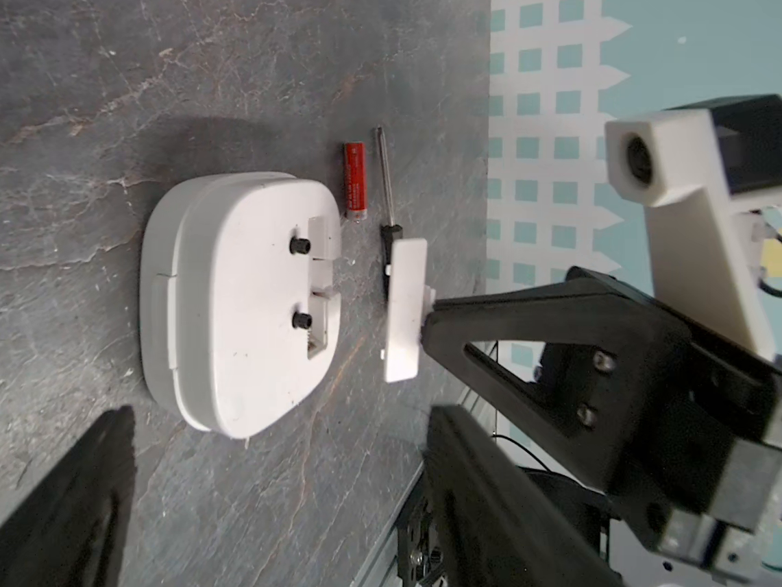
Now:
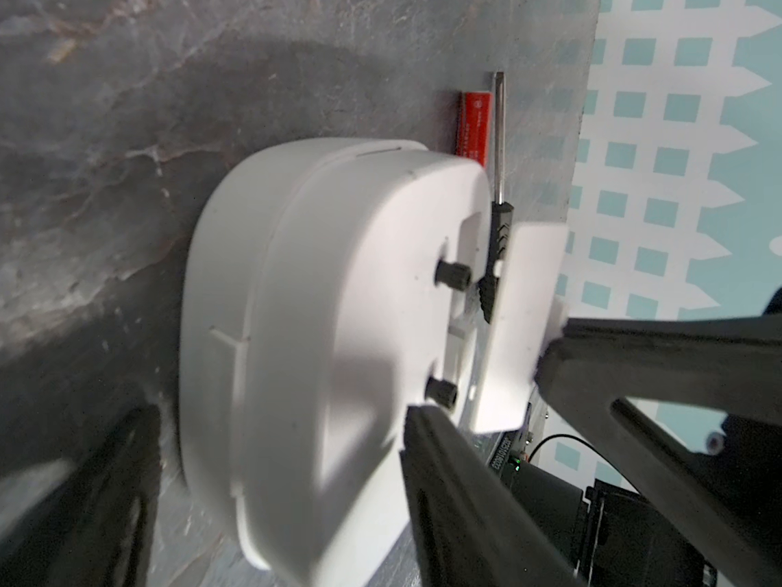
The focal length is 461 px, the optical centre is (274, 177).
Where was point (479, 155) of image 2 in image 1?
[359, 187]
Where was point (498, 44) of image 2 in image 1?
[377, 107]
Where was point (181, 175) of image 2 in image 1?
[138, 194]
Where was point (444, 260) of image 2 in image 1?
[295, 237]
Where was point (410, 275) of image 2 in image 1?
[268, 243]
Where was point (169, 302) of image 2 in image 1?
[133, 268]
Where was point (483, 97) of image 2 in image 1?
[358, 145]
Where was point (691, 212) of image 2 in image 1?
[587, 234]
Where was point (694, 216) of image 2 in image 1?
[589, 237]
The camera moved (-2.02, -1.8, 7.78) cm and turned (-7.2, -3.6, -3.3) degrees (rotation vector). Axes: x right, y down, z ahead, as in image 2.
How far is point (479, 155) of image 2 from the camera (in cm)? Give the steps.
Same point in image 1: (359, 187)
Lens distortion: small
With the camera's turn undone = (359, 187) rotated by (7.2, 3.6, 3.3) degrees = (391, 134)
Shift in x = 391 - 479 = -88 px
Pixels from centre = 391 - 274 = 117 px
Depth = (focal length * move right - pixels from centre * move ahead) / shift = (461 * (-2.02) - 117 * 7.78) / (-88) = (-931.22 - 910.26) / (-88) = -1841.48 / (-88) = 20.9 cm
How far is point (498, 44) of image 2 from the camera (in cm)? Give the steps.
Same point in image 1: (377, 107)
Lens distortion: small, but non-square pixels can throw off triangulation
Depth by eye ~ 24.7 cm
